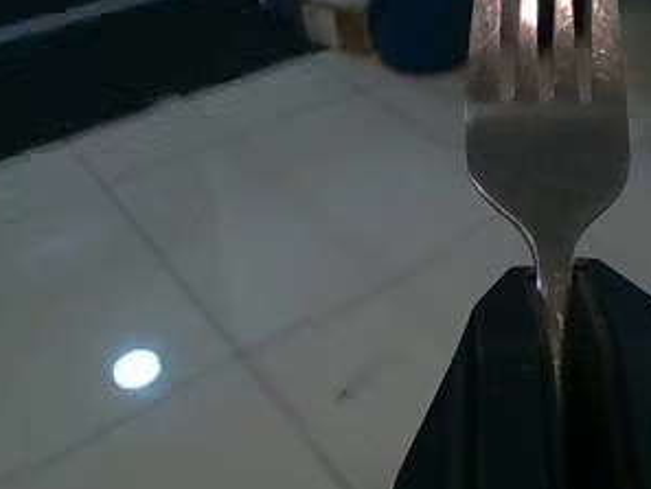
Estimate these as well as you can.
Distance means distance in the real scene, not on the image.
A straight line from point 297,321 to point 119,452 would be 282 millimetres long.
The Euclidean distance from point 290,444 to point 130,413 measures 213 millimetres.
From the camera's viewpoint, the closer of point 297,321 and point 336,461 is point 336,461.
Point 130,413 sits 1168 millimetres from the camera.
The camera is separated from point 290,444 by 1094 millimetres.
